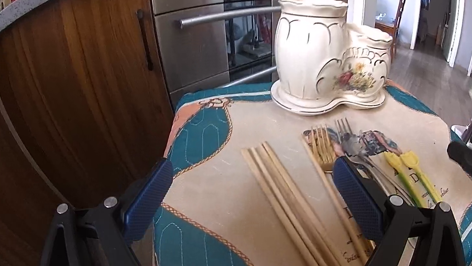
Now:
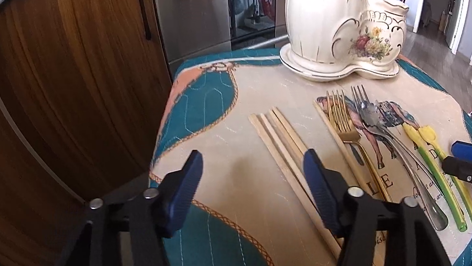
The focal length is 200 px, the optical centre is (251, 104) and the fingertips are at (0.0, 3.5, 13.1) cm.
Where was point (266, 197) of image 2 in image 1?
[253, 219]
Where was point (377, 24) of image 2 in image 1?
[360, 60]
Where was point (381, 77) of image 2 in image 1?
[366, 108]
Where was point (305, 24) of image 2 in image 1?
[292, 65]
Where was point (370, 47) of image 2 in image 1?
[353, 82]
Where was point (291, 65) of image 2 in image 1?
[280, 102]
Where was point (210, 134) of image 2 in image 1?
[207, 166]
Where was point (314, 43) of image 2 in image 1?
[300, 82]
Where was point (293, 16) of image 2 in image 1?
[280, 58]
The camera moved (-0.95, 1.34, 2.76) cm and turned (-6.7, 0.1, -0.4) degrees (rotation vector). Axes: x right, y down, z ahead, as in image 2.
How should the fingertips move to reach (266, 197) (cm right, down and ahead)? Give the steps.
Same point in image 1: (253, 219)
Lens distortion: large, but it has little effect on this depth
Without the rotation = (253, 219) rotated by (6.7, -0.1, 0.4) degrees = (252, 190)
Disparity in x = 252 - 266 = -14 px
Pixels from centre = 252 - 251 = 1 px
Depth = (focal length * move right - pixels from centre * move ahead) / disparity = (200 * (-0.95) - 1 * 2.76) / (-14) = (-190 - 2.76) / (-14) = -192.76 / (-14) = 13.8 cm
Right of the camera: about 1.1 cm
Down from the camera: about 6.9 cm
Offset = (right, down, depth) - fingertips = (1.1, 6.9, 13.8) - (0.0, 3.5, 13.1) = (1.1, 3.4, 0.7) cm
Would the fingertips close on that exact spot? no
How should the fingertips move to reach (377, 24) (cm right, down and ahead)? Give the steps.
Same point in image 1: (360, 60)
Lens distortion: too large to triangulate
Estimated depth: about 18.5 cm
Right of the camera: about 14.8 cm
Down from the camera: about -9.4 cm
Offset = (right, down, depth) - fingertips = (14.8, -9.4, 18.5) - (0.0, 3.5, 13.1) = (14.8, -12.9, 5.4) cm
Would the fingertips close on that exact spot? no
